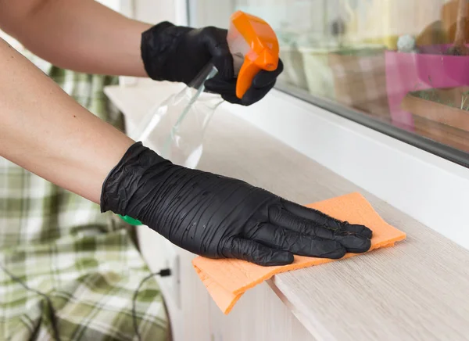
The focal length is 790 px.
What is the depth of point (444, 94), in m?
0.648
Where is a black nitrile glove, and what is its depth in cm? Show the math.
Location: (223, 213)
Opposite edges: (105, 180), (366, 250)
Apparent size = sqrt((366 - 105)**2 + (250 - 180)**2) = 270 px
True size ~ 19.7 cm
Distance from the camera = focal length * true size / apparent size = 790 * 19.7 / 270 = 57.6 cm
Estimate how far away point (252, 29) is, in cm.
63.3
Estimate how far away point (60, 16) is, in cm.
81.4
